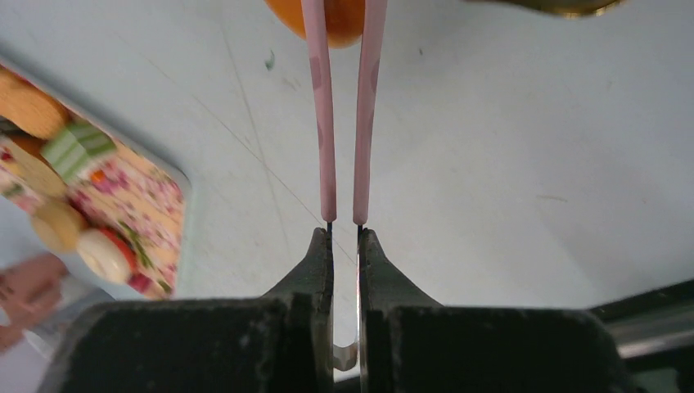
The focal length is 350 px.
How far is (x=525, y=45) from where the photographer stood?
170 millimetres

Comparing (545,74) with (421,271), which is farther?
(421,271)

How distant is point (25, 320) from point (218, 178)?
0.441 metres

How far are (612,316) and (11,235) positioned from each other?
0.763 meters

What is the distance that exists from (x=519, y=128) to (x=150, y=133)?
291 mm

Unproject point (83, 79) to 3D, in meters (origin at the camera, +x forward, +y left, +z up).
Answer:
(0.308, 0.236, 0.104)

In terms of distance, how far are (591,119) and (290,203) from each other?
8.02 inches

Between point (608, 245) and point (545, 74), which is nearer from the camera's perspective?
point (545, 74)

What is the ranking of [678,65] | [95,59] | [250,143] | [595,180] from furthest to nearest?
[95,59]
[250,143]
[595,180]
[678,65]

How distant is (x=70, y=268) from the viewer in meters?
0.516

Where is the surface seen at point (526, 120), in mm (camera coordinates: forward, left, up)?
(186, -94, 40)

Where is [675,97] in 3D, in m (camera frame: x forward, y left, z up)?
(0.157, -0.147, 0.045)

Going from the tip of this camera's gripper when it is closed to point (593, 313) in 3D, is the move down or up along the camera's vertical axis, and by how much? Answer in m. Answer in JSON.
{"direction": "down", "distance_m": 0.057}

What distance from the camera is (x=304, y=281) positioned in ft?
0.300

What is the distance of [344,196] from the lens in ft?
0.839

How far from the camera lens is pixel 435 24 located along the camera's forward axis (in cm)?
18.1

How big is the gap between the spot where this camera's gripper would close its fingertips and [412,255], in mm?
120

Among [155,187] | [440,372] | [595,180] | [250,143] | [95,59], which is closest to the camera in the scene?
[440,372]

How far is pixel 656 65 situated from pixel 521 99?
0.180 ft

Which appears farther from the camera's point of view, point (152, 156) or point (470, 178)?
point (152, 156)

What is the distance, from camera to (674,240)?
7.27 inches

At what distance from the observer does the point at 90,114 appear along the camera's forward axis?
0.316 meters

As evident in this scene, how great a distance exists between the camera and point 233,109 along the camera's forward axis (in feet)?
0.848

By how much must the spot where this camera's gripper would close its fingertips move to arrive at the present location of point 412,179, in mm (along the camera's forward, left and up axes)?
(79, -41, 29)

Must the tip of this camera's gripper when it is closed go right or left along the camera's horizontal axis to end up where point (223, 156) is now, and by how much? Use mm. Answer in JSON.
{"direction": "left", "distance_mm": 101}

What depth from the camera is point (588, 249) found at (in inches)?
8.07

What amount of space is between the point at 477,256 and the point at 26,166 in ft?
1.442
